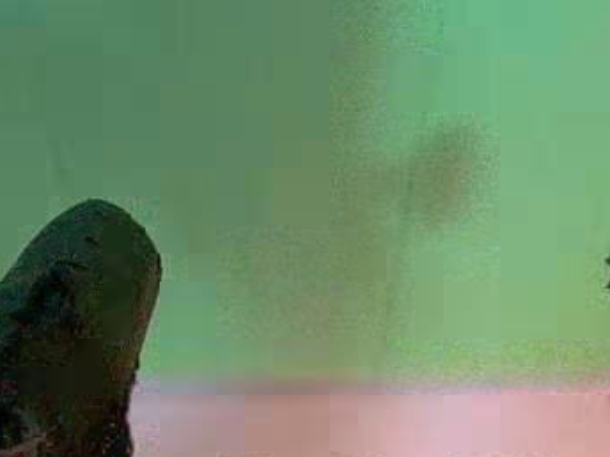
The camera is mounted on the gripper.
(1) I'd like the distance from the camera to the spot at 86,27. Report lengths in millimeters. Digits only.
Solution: 195
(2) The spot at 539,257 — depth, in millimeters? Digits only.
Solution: 257
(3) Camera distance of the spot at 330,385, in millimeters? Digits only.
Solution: 312
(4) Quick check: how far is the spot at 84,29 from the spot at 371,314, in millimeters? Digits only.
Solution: 148
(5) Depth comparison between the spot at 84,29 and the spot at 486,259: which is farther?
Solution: spot at 486,259
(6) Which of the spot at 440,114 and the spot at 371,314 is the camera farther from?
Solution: spot at 371,314
